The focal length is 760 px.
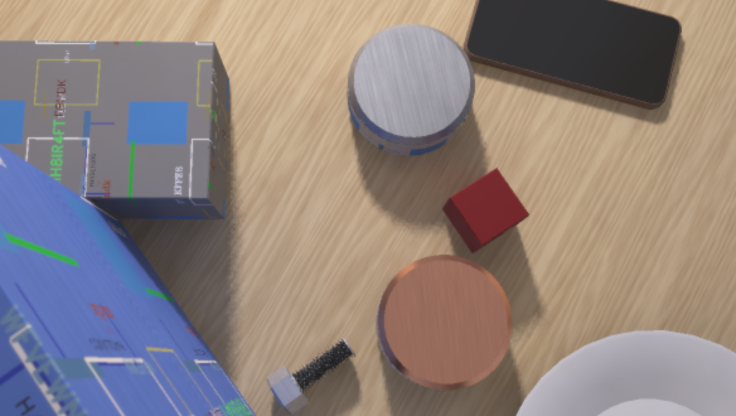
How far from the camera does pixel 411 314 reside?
0.478 m

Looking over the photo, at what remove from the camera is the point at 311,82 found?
1.783 feet

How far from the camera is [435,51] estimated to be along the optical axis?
51.4cm

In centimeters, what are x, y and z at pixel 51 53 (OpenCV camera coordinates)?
(-19.8, -9.6, 47.2)

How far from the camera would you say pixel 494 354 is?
1.558ft

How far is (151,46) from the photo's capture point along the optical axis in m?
0.475

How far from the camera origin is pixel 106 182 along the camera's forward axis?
0.456 m

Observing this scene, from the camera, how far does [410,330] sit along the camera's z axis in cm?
47.6

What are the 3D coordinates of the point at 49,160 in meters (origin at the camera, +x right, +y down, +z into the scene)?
(-0.193, -0.029, 0.458)

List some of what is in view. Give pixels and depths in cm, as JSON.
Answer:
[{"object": "phone", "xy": [572, 39], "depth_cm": 54.7}, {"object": "box", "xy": [101, 116], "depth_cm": 46.5}, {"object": "bolt", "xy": [303, 378], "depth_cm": 48.4}]

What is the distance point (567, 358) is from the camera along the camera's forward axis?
0.492 meters
